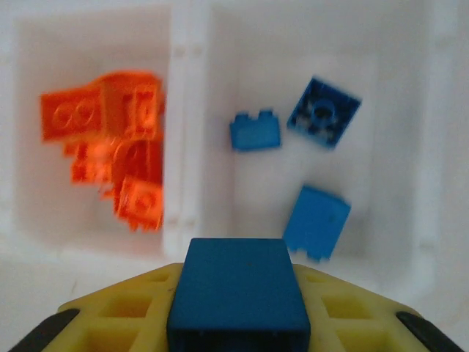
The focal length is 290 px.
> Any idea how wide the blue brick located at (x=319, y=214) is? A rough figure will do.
0.03 m
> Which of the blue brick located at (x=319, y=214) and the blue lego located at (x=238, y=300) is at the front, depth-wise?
the blue lego
